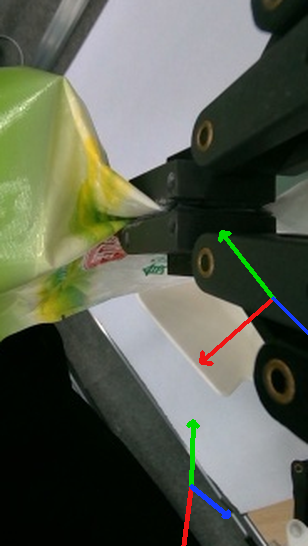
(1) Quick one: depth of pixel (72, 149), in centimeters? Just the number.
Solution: 9.2
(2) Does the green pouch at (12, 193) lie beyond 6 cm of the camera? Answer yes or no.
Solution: yes
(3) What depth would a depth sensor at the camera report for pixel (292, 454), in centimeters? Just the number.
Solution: 38.6
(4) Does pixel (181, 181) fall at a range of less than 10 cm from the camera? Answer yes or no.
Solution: yes
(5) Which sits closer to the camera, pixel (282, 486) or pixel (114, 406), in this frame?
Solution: pixel (282, 486)
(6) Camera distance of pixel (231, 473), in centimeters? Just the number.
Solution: 42.6
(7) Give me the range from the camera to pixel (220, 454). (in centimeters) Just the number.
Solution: 42.8
